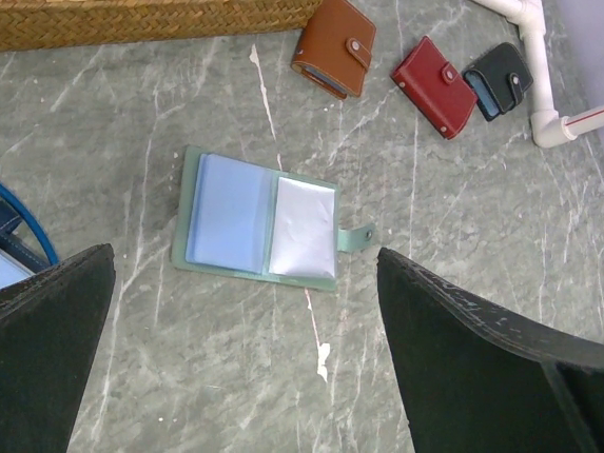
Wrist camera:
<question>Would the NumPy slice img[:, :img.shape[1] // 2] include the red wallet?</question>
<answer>no</answer>
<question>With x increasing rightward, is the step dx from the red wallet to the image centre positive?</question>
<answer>no</answer>
